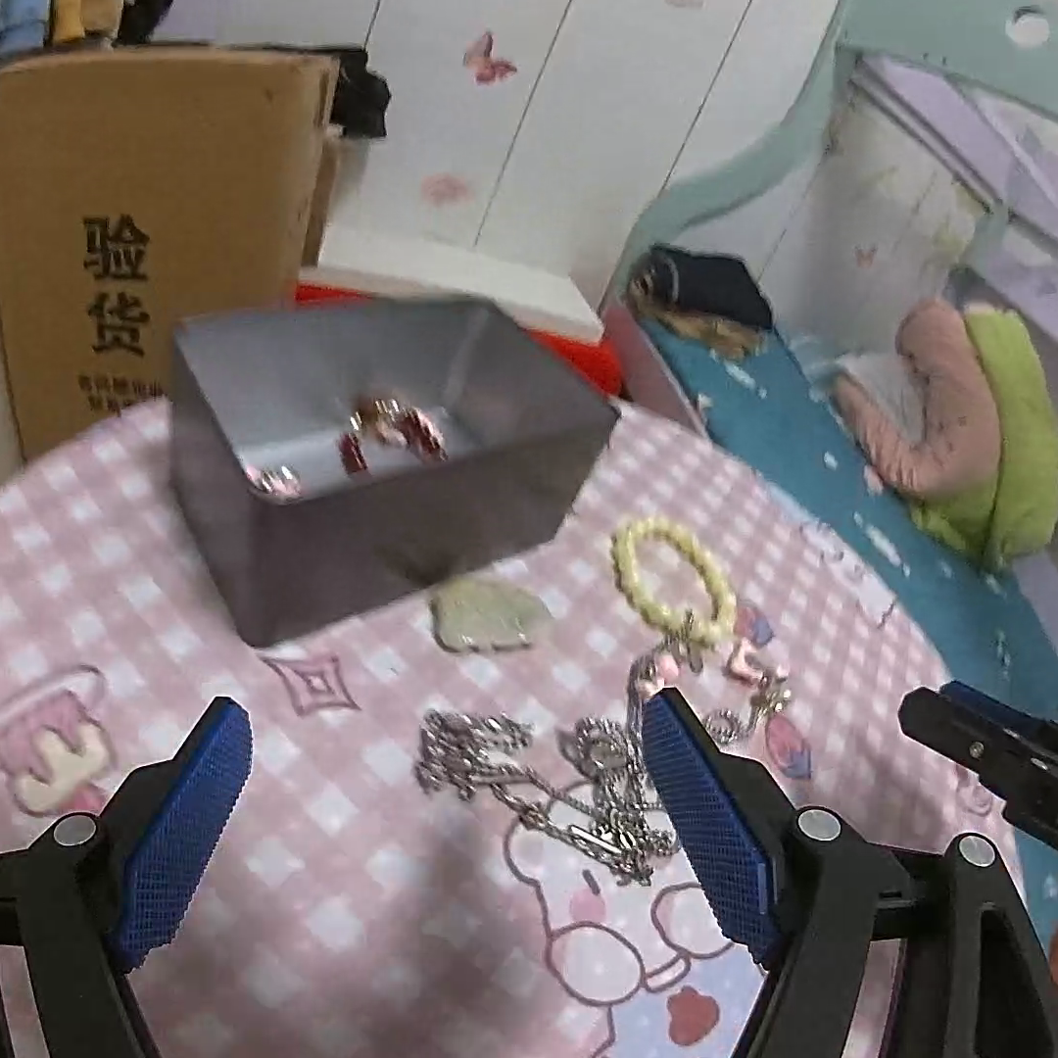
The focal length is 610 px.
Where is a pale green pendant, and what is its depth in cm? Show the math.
Position in the image: (486, 616)
Opposite edges: (488, 576), (491, 653)
Size in the image = √((491 - 488)² + (653 - 576)²) = 77 px
Real size ≈ 2.9 cm
Depth = focal length × real size / size in the image = 610 × 2.9 / 77 = 23.0 cm
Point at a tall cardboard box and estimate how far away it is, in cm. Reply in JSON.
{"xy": [138, 242], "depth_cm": 65.1}
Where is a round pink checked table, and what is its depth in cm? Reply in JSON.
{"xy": [60, 644], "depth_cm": 16.8}
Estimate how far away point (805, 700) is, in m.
0.239
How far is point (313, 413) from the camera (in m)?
0.255
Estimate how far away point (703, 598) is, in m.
0.265
